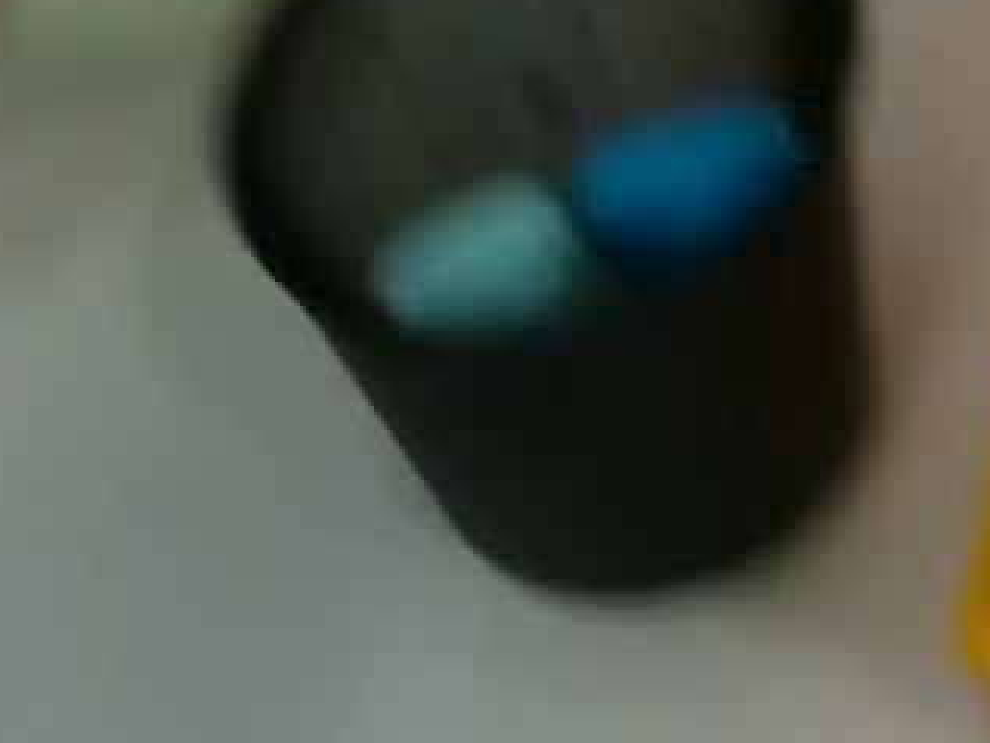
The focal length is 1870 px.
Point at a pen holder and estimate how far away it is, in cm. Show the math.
Location: (623, 431)
Endpoints: (235, 214), (850, 193)
Apparent span = sqrt((850 - 235)^2 + (214 - 193)^2) = 615 px
Actual span: about 8.3 cm
Depth = focal length * actual span / apparent span = 1870 * 8.3 / 615 = 25.2 cm
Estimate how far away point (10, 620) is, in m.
0.351
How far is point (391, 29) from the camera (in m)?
0.277
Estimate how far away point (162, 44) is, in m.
0.392
